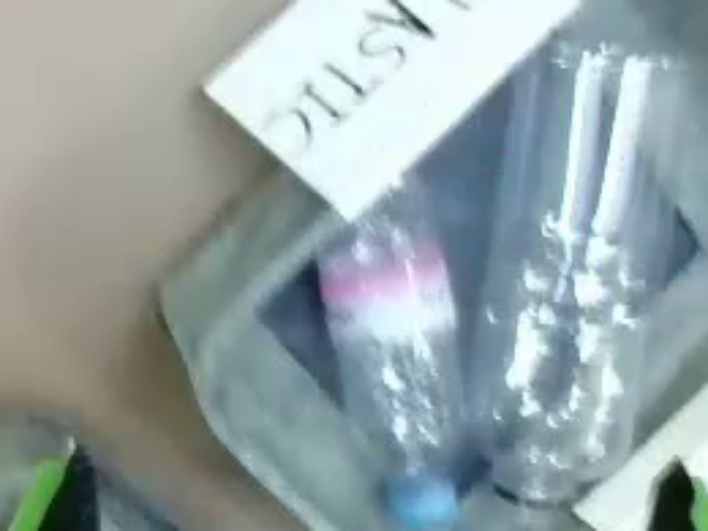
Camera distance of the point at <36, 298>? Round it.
It's 0.43 m away.

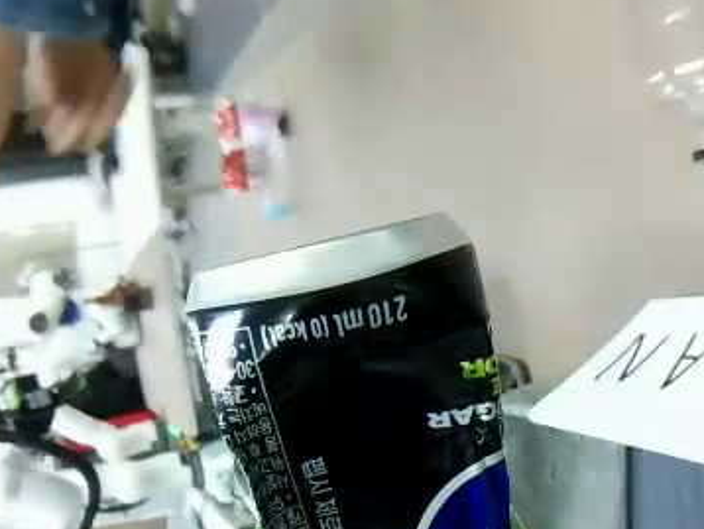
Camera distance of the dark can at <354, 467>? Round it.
It's 0.11 m away.

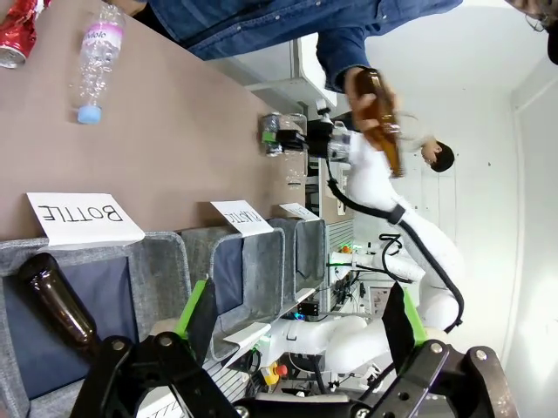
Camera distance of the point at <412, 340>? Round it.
It's 0.11 m away.

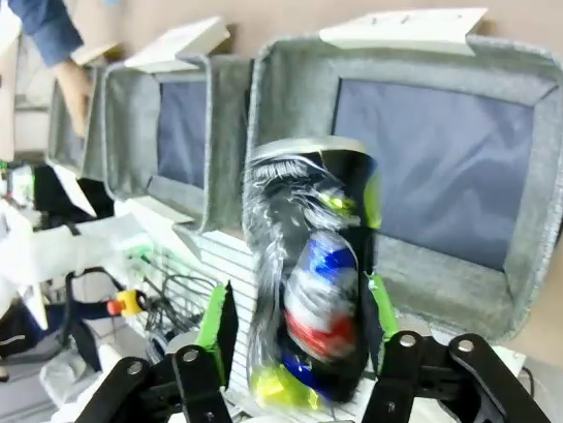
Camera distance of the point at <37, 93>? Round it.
It's 2.37 m away.

